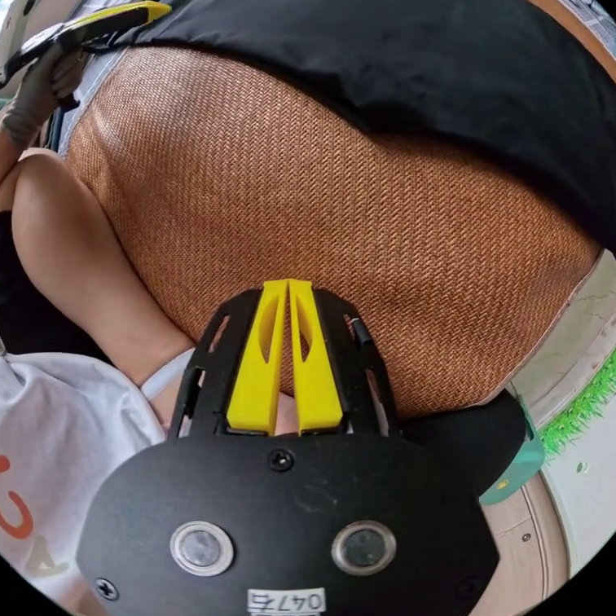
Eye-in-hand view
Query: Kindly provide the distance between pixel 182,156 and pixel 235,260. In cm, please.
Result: About 13.7 cm apart.
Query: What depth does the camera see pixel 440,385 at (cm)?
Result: Pixel 440,385 sits about 19.7 cm away.
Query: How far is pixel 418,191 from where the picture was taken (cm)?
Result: I'd estimate 15.8 cm.
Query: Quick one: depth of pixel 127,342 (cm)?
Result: Around 21.2 cm.
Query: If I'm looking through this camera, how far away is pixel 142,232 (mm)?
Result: Somewhere near 229 mm.
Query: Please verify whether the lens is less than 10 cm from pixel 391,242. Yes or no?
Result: no
